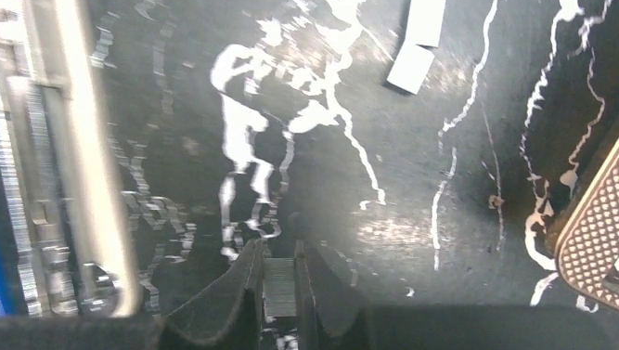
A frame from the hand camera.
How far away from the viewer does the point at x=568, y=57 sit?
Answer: around 170 mm
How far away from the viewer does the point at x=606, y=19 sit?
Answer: around 168 mm
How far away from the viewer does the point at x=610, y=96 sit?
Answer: around 172 mm
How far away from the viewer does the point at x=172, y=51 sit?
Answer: around 164 mm
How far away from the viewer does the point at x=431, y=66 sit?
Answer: around 168 mm
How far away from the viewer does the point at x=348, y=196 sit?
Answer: around 175 mm
